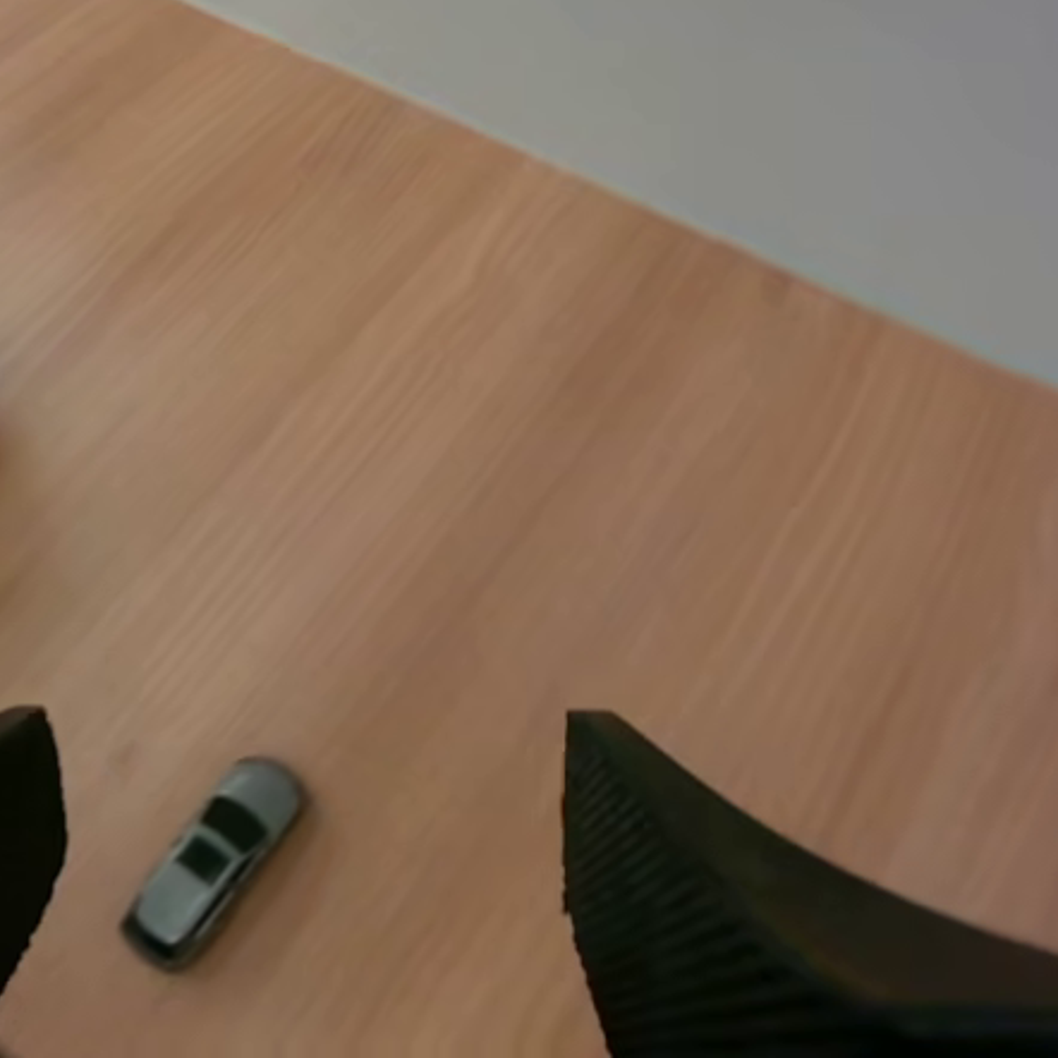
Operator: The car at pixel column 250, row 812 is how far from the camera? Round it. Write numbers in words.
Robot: Twenty-nine centimetres
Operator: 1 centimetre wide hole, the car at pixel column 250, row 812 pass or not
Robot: Nope
